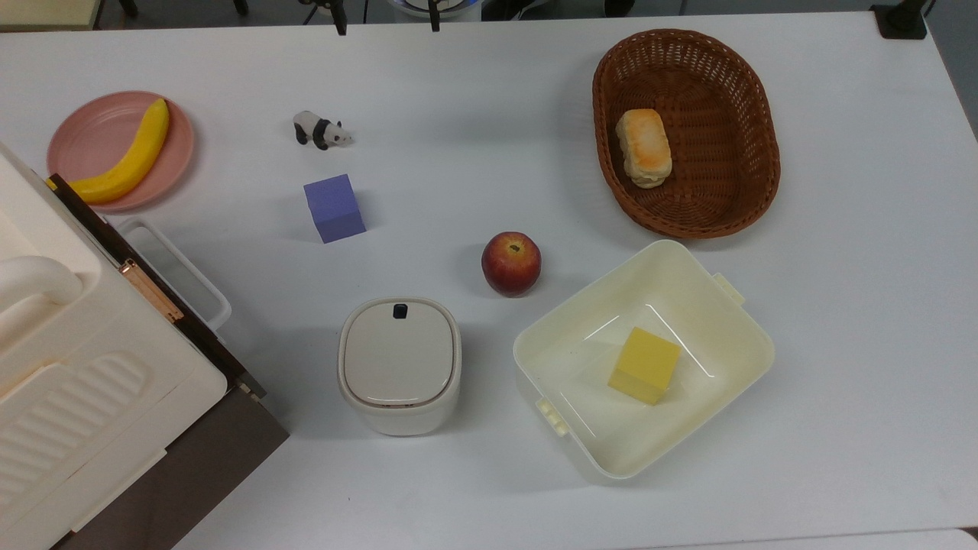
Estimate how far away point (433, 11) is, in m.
0.649
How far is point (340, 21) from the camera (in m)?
0.659
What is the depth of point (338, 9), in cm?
64.6
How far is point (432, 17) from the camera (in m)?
0.657
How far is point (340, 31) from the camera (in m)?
0.672
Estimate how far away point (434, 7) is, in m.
0.649
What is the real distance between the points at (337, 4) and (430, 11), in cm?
8.8
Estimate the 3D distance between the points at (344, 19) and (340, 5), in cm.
2.0
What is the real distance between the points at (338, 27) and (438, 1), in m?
0.105
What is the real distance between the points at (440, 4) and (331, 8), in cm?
10.4
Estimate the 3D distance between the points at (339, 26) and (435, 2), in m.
0.100
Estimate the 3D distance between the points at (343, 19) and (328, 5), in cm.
3.1
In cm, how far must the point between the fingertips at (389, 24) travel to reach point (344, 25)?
4.3
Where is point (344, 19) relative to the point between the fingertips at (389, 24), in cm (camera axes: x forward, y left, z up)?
-0.5, 4.3, 0.3
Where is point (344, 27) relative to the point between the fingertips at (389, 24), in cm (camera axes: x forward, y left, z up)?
-0.6, 4.3, -0.5
